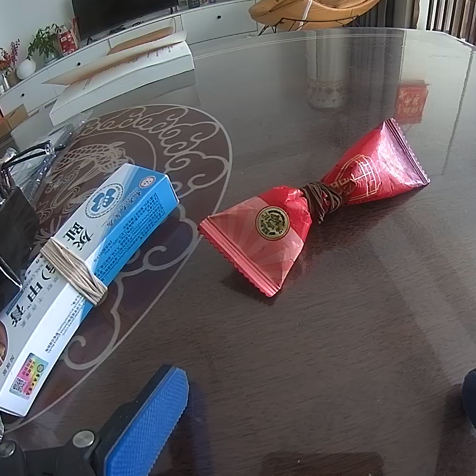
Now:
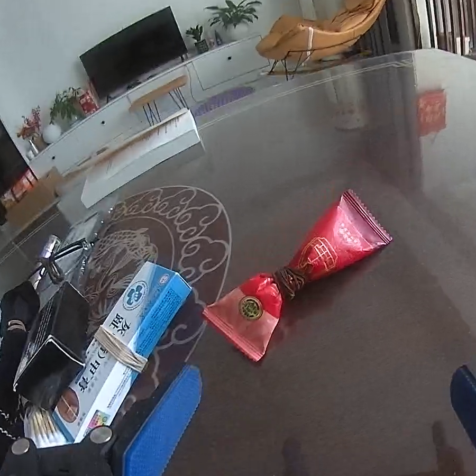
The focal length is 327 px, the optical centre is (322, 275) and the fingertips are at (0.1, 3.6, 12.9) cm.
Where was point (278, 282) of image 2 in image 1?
[309, 197]
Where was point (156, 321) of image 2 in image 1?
[128, 235]
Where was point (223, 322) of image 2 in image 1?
[227, 239]
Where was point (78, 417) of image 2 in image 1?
[5, 361]
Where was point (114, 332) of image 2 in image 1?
[68, 245]
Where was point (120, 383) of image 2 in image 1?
[66, 317]
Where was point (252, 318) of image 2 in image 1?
[271, 237]
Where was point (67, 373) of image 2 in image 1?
out of view
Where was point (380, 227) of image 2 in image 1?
[419, 166]
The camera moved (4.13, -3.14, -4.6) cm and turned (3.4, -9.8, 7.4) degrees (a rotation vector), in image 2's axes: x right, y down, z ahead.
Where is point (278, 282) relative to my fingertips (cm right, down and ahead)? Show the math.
Match in image 1: (309, 197)
Lens distortion: small
With the camera's turn undone = (309, 197) rotated by (-3.4, 9.8, -7.4) degrees = (356, 216)
Parallax in x = 356 - 278 = 78 px
Pixels from centre = 356 - 322 = 34 px
Depth = (focal length · move right - pixels from centre · move ahead) / parallax = (327 · 4.13 - 34 · (-4.6)) / 78 = (1350.51 - (-156.4)) / 78 = 1506.91 / 78 = 19.3 cm
Right of the camera = (x - centre x) · depth / focal length = (278 - 322) · 19.3 / 327 = -2.6 cm
Down from the camera = (y - centre y) · depth / focal length = (282 - 275) · 19.3 / 327 = 0.4 cm
From the fingertips = (right, down, depth) - fingertips = (-2.6, 0.4, 19.3) - (0.1, 3.6, 12.9) = (-2.7, -3.2, 6.4) cm
Would the fingertips close on that exact spot? no
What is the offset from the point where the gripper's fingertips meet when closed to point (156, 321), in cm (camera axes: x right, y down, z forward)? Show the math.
Match in image 1: (128, 235)
Lens distortion: too large to triangulate
Estimated depth ≈ 19.9 cm
Right of the camera ≈ -11.3 cm
Down from the camera ≈ 3.2 cm
From the fingertips = (right, down, depth) - fingertips = (-11.3, 3.2, 19.9) - (0.1, 3.6, 12.9) = (-11.4, -0.4, 7.0) cm
Would the fingertips close on that exact spot? no
